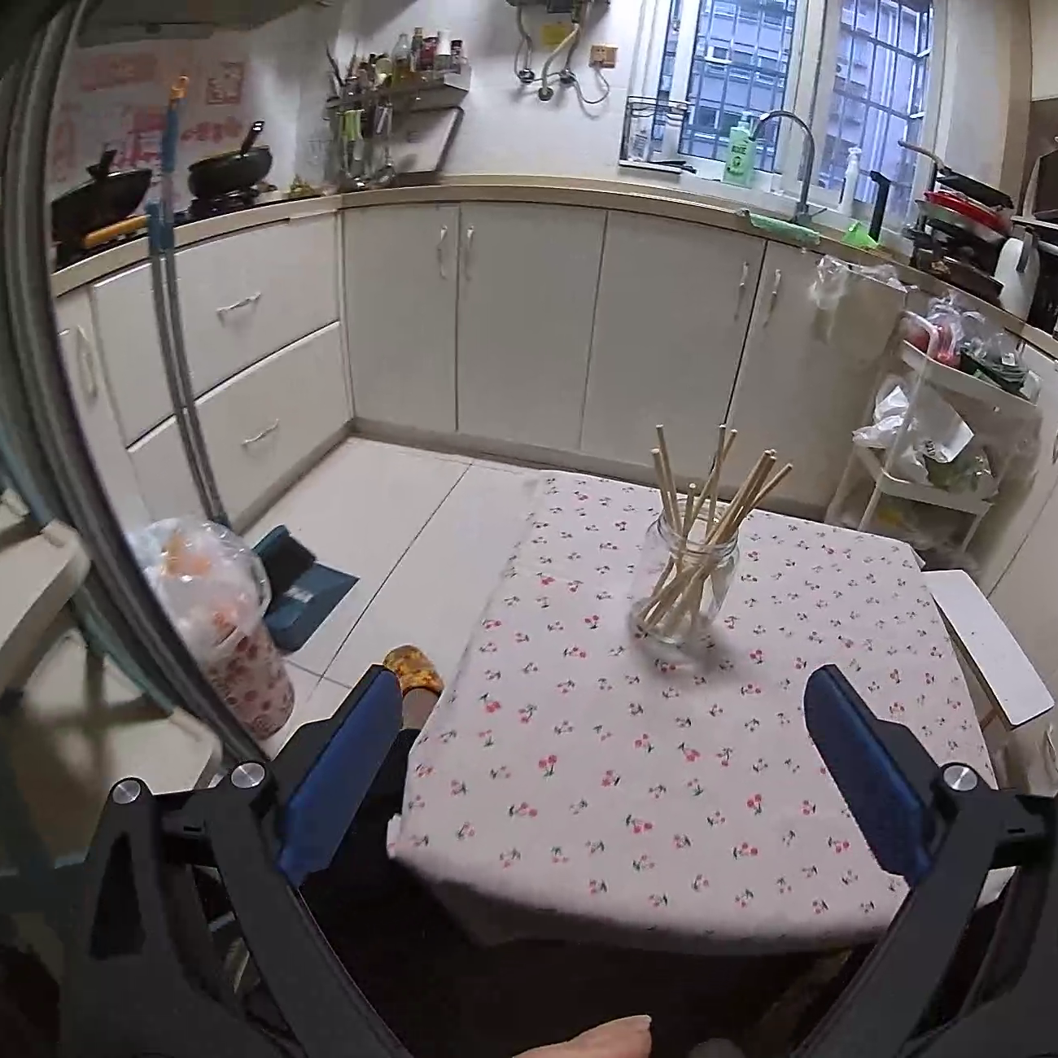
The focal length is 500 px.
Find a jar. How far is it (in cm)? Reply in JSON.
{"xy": [674, 611], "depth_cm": 42.9}
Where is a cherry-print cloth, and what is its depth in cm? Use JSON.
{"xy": [588, 776], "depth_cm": 33.8}
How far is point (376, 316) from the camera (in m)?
1.235
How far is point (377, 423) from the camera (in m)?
1.463
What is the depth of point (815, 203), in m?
1.345
